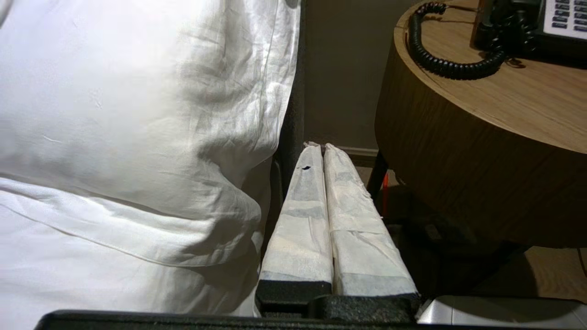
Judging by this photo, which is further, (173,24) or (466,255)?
(466,255)

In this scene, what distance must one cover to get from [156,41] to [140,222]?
6.07 inches

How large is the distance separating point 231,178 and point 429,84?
0.775 ft

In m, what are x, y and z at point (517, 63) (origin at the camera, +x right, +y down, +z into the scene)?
(0.268, -0.125, 0.360)

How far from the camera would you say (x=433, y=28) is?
415 mm

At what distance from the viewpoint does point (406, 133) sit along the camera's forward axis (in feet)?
1.265

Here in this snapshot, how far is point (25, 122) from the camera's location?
0.229 m

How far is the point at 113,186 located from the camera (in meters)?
0.235

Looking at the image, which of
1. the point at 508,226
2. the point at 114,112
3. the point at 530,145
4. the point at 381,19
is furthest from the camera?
the point at 381,19

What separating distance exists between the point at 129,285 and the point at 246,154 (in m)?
0.153

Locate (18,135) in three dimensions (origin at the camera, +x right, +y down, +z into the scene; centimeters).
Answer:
(-21.4, -2.4, 22.9)

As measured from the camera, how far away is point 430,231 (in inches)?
32.41

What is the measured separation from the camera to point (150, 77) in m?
0.242

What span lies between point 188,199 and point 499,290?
2.803 feet

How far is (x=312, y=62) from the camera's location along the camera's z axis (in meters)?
0.771

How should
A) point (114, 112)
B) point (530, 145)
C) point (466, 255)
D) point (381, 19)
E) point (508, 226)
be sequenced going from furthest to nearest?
point (466, 255), point (381, 19), point (508, 226), point (530, 145), point (114, 112)

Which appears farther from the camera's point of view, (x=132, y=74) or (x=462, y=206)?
(x=462, y=206)

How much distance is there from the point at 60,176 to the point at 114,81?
0.286ft

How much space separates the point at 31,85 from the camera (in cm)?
23.2

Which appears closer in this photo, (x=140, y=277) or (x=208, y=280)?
(x=140, y=277)

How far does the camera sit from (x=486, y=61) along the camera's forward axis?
1.128ft

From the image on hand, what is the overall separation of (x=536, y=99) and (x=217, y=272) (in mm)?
383

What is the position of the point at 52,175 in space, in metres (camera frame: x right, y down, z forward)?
(-0.193, 0.007, 0.236)
